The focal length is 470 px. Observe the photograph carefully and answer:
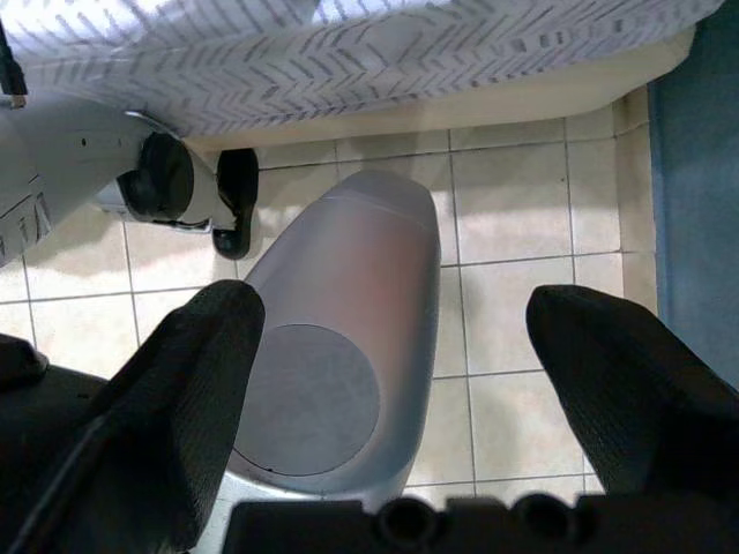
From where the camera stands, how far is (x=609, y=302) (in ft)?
0.282

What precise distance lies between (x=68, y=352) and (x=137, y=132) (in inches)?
23.10

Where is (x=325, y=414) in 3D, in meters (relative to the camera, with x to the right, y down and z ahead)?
(-0.015, 0.047, 0.154)

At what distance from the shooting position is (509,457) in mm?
802

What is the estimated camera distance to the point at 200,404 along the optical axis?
2.71 inches

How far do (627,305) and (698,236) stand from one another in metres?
0.650

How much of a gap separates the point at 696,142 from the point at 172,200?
2.051ft

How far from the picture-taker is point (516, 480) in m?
0.807

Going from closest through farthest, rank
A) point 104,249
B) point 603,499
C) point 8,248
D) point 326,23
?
point 603,499 → point 8,248 → point 326,23 → point 104,249

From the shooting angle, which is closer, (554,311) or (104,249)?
(554,311)

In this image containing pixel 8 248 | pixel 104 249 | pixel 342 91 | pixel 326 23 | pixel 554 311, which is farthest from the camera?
pixel 104 249

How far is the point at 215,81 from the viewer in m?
0.394

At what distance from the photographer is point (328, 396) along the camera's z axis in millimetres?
155

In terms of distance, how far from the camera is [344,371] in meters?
0.156

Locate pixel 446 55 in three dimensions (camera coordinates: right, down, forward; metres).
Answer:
(0.065, -0.186, 0.403)

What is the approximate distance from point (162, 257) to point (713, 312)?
0.796m

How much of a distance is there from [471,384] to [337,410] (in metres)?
0.674

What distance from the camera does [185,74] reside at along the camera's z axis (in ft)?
1.235

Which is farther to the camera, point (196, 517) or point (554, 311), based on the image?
point (554, 311)

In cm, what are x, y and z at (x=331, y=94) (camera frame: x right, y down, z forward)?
(-3.8, -17.2, 45.3)

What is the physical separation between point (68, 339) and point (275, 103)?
60.9 centimetres

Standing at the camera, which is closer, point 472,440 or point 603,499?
point 603,499

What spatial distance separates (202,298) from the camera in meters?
0.090
